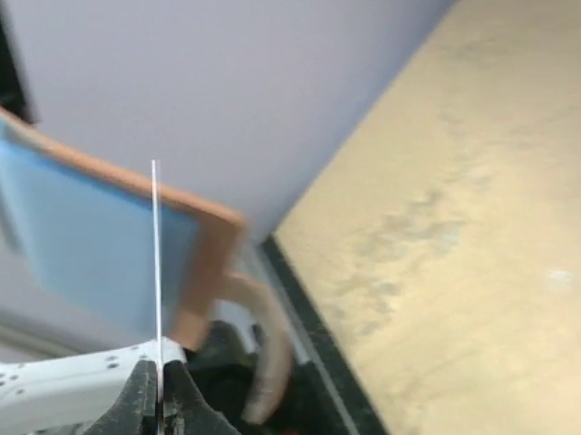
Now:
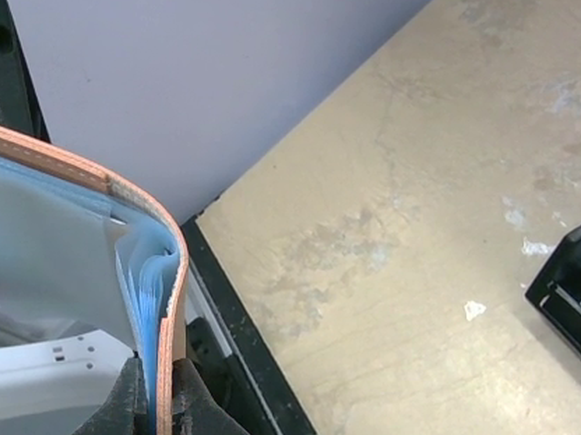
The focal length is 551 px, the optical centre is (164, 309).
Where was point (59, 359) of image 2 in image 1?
[112, 366]
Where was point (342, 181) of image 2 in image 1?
[409, 166]
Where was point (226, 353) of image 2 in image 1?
[303, 361]
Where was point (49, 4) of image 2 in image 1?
[94, 55]
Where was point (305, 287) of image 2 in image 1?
[375, 283]
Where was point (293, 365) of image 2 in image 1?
[367, 366]
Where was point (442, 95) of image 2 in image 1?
[509, 51]
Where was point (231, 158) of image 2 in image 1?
[302, 165]
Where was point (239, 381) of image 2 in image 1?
[315, 388]
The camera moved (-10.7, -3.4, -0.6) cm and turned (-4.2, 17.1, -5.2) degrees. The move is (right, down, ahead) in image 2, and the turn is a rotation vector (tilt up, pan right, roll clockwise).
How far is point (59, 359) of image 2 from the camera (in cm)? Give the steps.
Match in image 1: (112, 366)
Lens distortion: small
Without the rotation = (112, 366) rotated by (4.2, -17.1, 5.2) degrees = (-67, 315)
Shift in x = -67 - 59 = -126 px
Pixels from centre = -67 - 164 = -231 px
Depth = (focal length × move right - pixels from centre × move ahead) / shift = (551 × (-10.7) - (-231) × (-0.6)) / (-126) = (-5895.7 - 138.6) / (-126) = -6034.3 / (-126) = 47.9 cm
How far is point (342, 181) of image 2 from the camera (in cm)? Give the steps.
Match in image 1: (409, 166)
Lens distortion: small
Without the rotation = (409, 166) rotated by (4.2, -17.1, 5.2) degrees = (246, 150)
Shift in x = 246 - 342 = -96 px
Pixels from centre = 246 - 164 = 82 px
Depth = (focal length × move right - pixels from centre × move ahead) / shift = (551 × (-10.7) - 82 × (-0.6)) / (-96) = (-5895.7 - (-49.2)) / (-96) = -5846.5 / (-96) = 60.9 cm
